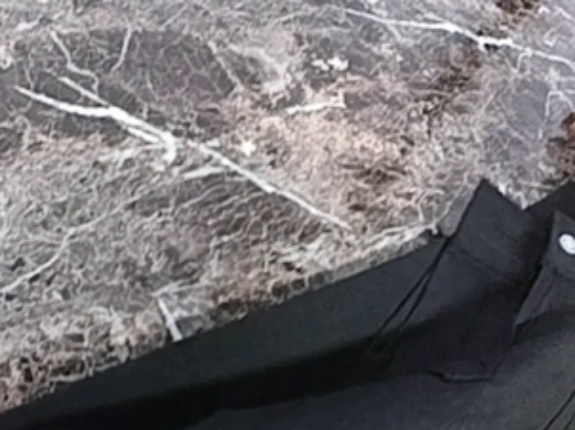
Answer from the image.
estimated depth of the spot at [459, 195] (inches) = 14.6
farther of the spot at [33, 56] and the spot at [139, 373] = spot at [33, 56]
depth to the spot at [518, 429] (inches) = 10.3
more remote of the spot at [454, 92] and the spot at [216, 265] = spot at [454, 92]
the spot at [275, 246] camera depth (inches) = 11.4
